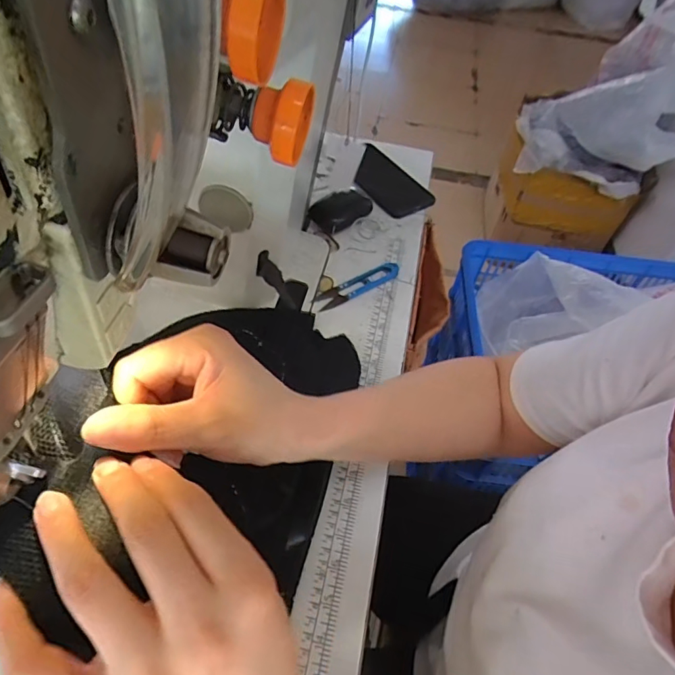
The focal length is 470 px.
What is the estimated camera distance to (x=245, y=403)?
244mm

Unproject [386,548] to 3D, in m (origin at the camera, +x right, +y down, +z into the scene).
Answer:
(0.066, 0.284, 0.632)

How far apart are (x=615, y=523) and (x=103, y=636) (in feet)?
0.849

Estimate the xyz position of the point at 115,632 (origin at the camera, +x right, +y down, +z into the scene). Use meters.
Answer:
(-0.079, 0.104, 0.166)

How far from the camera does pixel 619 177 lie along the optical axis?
1.729 meters

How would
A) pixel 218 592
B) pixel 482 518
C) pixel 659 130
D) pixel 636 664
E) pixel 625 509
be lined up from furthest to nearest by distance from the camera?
pixel 659 130 → pixel 482 518 → pixel 625 509 → pixel 636 664 → pixel 218 592

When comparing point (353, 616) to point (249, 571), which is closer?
point (249, 571)

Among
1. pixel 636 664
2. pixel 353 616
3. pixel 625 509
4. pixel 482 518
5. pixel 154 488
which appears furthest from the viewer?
pixel 482 518

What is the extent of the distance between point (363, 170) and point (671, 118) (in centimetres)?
136.9

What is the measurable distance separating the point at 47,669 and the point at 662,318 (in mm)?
348

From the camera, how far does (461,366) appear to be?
1.342 feet

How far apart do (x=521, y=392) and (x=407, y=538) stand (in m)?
0.353

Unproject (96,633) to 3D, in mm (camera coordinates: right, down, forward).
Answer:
(-85, 104, 166)

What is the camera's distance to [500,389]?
15.43 inches

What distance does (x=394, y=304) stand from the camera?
0.561 meters

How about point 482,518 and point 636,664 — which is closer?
point 636,664

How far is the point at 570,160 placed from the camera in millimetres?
1822

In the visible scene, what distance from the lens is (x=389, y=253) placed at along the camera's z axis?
0.624 m

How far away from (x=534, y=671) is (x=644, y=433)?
0.473 ft

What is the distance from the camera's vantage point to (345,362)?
491 millimetres

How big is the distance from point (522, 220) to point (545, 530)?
1963mm

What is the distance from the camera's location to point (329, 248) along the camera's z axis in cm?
61.7

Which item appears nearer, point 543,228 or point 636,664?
point 636,664
